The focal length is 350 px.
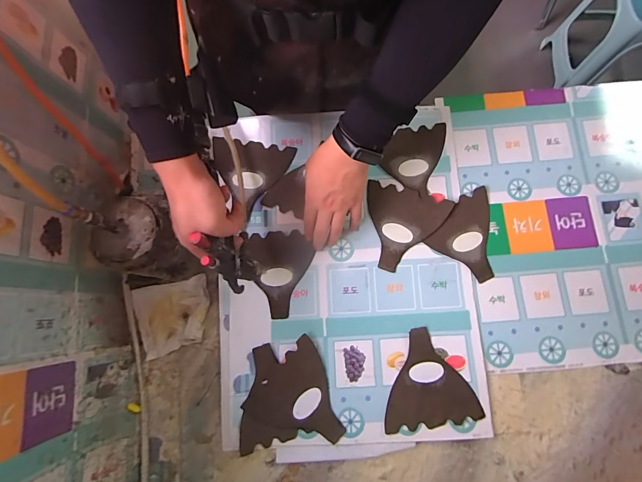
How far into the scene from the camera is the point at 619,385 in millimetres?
458

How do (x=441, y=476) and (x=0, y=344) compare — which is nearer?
(x=0, y=344)

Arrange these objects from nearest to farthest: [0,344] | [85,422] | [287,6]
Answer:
1. [287,6]
2. [0,344]
3. [85,422]

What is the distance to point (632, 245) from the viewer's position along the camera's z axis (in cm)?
52.2

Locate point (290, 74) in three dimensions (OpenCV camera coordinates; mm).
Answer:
(-38, -216, 449)

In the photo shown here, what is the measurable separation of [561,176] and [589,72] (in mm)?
925

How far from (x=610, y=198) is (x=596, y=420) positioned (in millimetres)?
346

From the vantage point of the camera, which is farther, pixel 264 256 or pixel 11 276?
pixel 264 256

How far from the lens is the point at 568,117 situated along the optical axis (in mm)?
561

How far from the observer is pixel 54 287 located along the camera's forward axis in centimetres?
45.9

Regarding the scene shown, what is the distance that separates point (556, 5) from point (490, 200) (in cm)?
140.3

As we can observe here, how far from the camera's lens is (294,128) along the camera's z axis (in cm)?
59.5

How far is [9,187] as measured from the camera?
1.369 feet

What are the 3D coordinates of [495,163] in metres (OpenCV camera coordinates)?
(0.296, -0.132, 0.561)

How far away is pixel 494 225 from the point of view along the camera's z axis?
542 millimetres

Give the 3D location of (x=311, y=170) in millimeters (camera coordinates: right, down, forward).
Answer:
(-11, -98, 476)

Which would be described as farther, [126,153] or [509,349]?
[126,153]

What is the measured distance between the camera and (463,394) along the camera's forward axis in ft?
1.607

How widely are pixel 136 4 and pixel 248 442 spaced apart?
1.785 feet

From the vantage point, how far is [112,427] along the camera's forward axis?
514mm

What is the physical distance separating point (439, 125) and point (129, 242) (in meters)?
0.503

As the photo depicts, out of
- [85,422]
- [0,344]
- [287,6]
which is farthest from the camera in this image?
[85,422]

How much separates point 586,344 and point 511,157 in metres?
0.315
